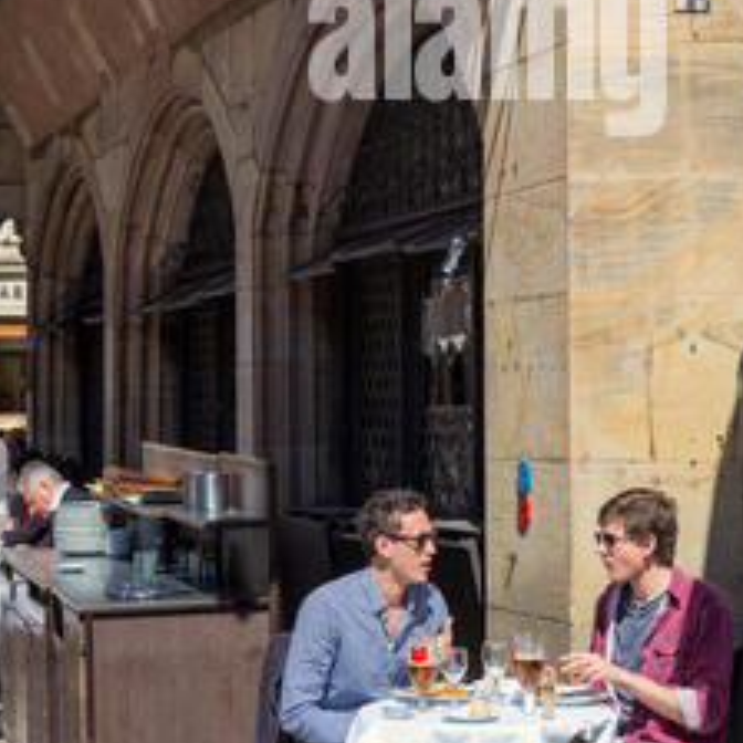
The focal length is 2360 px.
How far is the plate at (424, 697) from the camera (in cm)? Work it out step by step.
Endpoints: (386, 697), (472, 693)
Real size ≈ 23.8 cm
Apparent size = sqrt((472 - 386)^2 + (697 - 693)^2) = 86 px
Depth = focal length * real size / apparent size = 2360 * 23.8 / 86 = 653.1 cm
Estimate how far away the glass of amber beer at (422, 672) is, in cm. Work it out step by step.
Endpoints: (422, 634), (422, 700)
Real size ≈ 18.2 cm
Apparent size = 700 - 634 = 66 px
Depth = focal length * real size / apparent size = 2360 * 18.2 / 66 = 650.8 cm
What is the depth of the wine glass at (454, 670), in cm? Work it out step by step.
Endpoints: (457, 646), (452, 700)
Real size ≈ 15.1 cm
Apparent size = sqrt((457 - 452)^2 + (700 - 646)^2) = 54 px
Depth = focal length * real size / apparent size = 2360 * 15.1 / 54 = 659.9 cm
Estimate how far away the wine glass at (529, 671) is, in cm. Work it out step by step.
Endpoints: (521, 633), (539, 706)
Real size ≈ 20.4 cm
Apparent size = sqrt((539 - 521)^2 + (706 - 633)^2) = 75 px
Depth = focal length * real size / apparent size = 2360 * 20.4 / 75 = 641.9 cm
